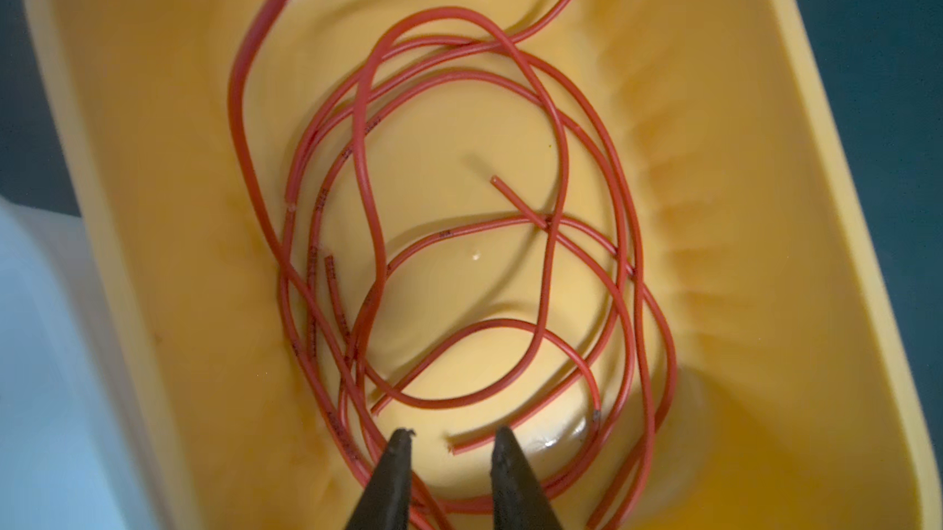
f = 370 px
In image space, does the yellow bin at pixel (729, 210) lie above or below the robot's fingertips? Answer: above
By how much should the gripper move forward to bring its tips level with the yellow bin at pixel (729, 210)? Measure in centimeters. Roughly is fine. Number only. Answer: 4
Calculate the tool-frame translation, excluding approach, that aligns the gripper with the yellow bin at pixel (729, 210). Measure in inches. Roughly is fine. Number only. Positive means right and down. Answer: [+3, -2]
